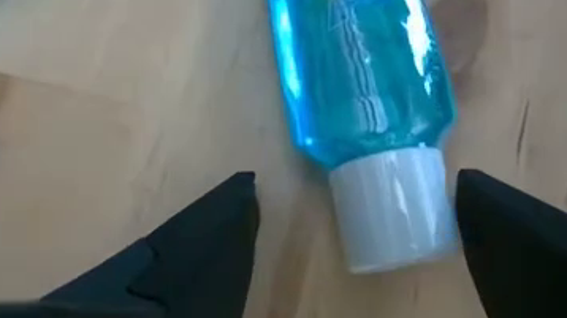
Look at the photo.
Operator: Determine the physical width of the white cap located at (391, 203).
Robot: 0.021 m.
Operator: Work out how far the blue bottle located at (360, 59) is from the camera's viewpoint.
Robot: 0.103 m.
